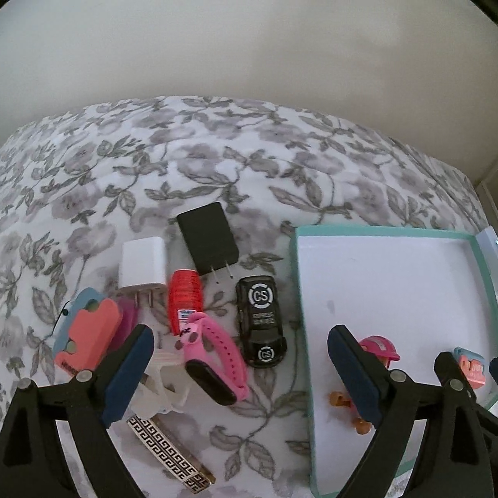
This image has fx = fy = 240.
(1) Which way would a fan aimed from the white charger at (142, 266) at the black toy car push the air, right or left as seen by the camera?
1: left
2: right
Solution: 2
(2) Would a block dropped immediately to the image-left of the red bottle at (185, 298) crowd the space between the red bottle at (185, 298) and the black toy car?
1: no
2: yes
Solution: 1
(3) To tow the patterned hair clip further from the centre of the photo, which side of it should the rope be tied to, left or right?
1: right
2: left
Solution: 2
